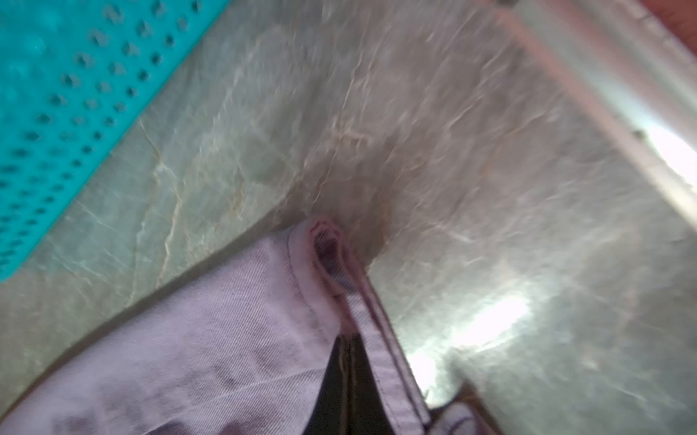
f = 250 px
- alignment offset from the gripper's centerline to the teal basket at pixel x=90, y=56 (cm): left 10.1, up 9.5
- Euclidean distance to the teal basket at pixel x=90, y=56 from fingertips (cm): 15.0
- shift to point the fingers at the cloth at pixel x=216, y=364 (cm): left 7.3, down 5.1
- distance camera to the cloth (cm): 14.2
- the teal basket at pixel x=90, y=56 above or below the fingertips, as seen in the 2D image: above
